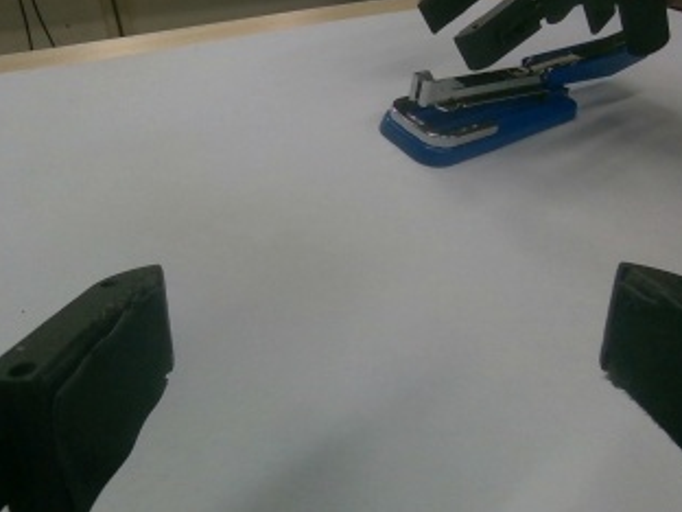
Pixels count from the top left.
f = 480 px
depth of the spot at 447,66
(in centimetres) 37.1
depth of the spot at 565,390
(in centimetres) 17.0
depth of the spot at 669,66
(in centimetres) 39.8
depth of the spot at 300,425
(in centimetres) 15.4
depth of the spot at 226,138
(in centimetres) 27.5
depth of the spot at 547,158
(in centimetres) 28.1
